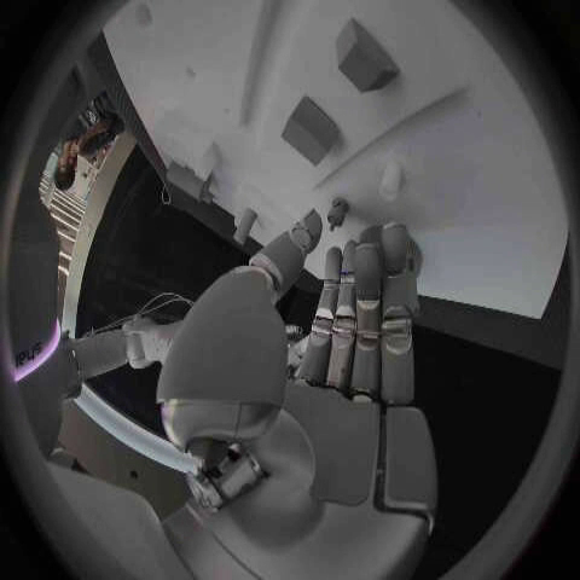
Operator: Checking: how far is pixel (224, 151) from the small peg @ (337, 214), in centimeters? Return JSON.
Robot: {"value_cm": 11.6}
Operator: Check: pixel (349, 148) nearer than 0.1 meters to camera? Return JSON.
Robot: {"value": true}
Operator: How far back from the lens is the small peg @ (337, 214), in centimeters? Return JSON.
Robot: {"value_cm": 11.0}
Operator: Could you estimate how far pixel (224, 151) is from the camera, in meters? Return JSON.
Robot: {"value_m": 0.126}
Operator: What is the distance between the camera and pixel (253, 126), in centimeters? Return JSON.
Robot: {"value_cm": 8.9}
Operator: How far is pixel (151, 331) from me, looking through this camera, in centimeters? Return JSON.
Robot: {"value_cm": 30.4}
